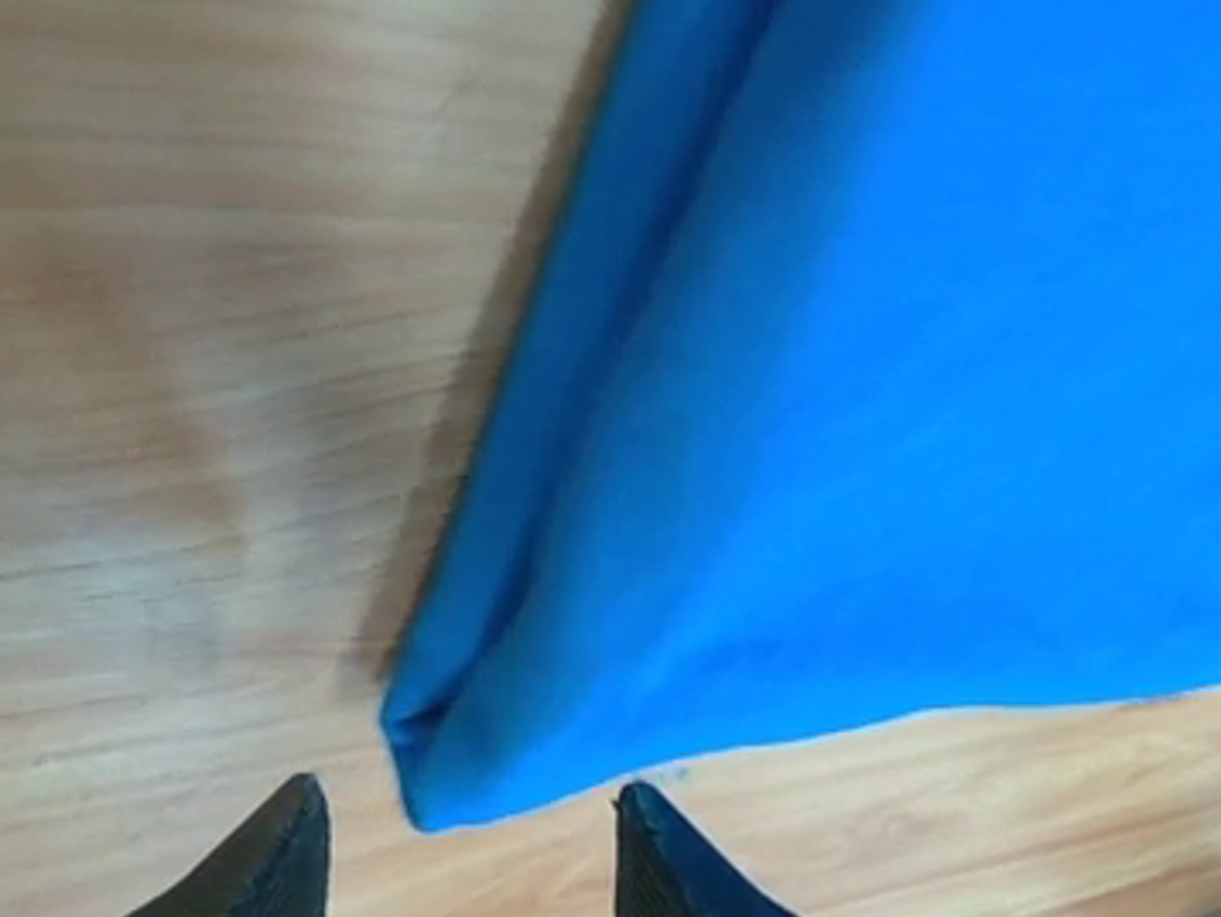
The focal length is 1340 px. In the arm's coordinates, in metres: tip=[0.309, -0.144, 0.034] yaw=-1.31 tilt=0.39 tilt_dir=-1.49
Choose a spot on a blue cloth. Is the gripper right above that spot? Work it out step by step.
Blue cloth: at (1038, 316)
Where the gripper would land: (407, 681)
Offset right in the picture ≈ 0.070 m
Offset up in the picture ≈ 0.039 m
Picture right, in the arm's axes = (cos(yaw), sin(yaw)) = (cos(-1.31), sin(-1.31)) = (0.258, -0.966)
Picture up, in the arm's axes = (-sin(yaw), cos(yaw)) = (0.966, 0.258)
Move = offset right × picture right + offset up × picture up = 0.070 × (0.258, -0.966) + 0.039 × (0.966, 0.258) = (0.056, -0.058) m
Target = tip + move = (0.309, -0.144) + (0.056, -0.058) = (0.365, -0.202) m
Distance to move = √(0.056² + (-0.058)²) = 0.081 m
Lined up (within 0.02 m)? 0.081 ≥ 0.02, so no
